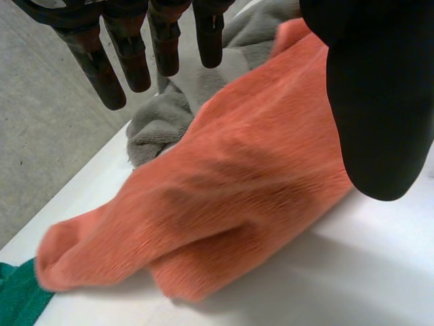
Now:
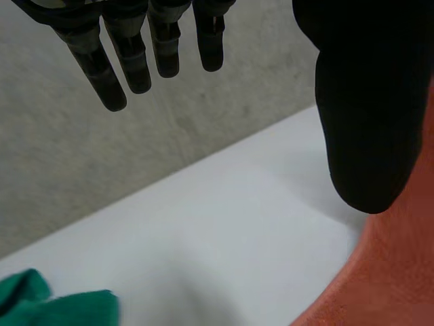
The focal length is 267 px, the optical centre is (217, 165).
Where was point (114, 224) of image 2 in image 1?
[64, 203]
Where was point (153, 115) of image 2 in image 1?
[62, 94]
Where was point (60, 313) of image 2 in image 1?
[19, 277]
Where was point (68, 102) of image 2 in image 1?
out of view
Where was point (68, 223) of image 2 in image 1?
[27, 221]
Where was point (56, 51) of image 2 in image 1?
out of view
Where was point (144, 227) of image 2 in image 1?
[87, 194]
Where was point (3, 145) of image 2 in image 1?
out of view
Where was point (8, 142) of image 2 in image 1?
out of view
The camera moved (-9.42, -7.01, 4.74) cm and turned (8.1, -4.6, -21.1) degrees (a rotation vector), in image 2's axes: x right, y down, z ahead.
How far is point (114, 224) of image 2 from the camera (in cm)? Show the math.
Same point in image 1: (64, 203)
Lens distortion: small
With the camera's turn undone = (64, 203) rotated by (-8.1, 4.6, 21.1) degrees = (79, 186)
Parallax in y = 186 − 224 = -38 px
Pixels from centre = 186 − 165 = 21 px
Depth = (focal length × move down − pixels from centre × move ahead) / parallax = (267 × (-7.01) − 21 × 4.74) / (-38) = (-1871.67 − 99.54) / (-38) = -1971.21 / (-38) = 51.9 cm
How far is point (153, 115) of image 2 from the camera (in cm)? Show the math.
Same point in image 1: (62, 94)
Lens distortion: small
With the camera's turn undone = (62, 94) rotated by (-8.1, 4.6, 21.1) degrees = (120, 91)
Parallax in x = 120 − 153 = -33 px
Pixels from centre = 120 − 217 = -97 px
Depth = (focal length × move right − pixels from centre × move ahead) / parallax = (267 × (-9.42) − (-97) × 4.74) / (-33) = (-2515.14 − (-459.78)) / (-33) = -2055.36 / (-33) = 62.3 cm
